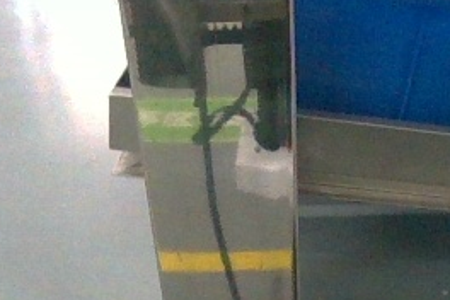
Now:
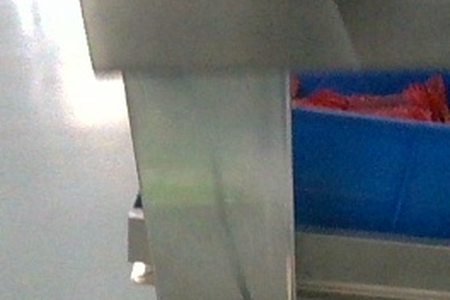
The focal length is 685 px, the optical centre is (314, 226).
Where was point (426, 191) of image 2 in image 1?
[438, 76]
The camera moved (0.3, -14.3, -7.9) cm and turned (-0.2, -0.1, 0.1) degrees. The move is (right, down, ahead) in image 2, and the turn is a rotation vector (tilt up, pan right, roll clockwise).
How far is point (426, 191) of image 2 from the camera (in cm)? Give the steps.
Same point in image 1: (438, 76)
Lens distortion: small
With the camera's turn undone = (438, 76) rotated by (0.2, 0.1, -0.1) degrees = (439, 73)
Disparity in y = 73 − 191 = -118 px
Pixels from centre = 73 − 226 = -153 px
Depth = (focal length × move down − pixels from centre × move ahead) / disparity = (685 × (-14.3) − (-153) × (-7.9)) / (-118) = (-9795.5 − 1208.7) / (-118) = -11004.2 / (-118) = 93.3 cm
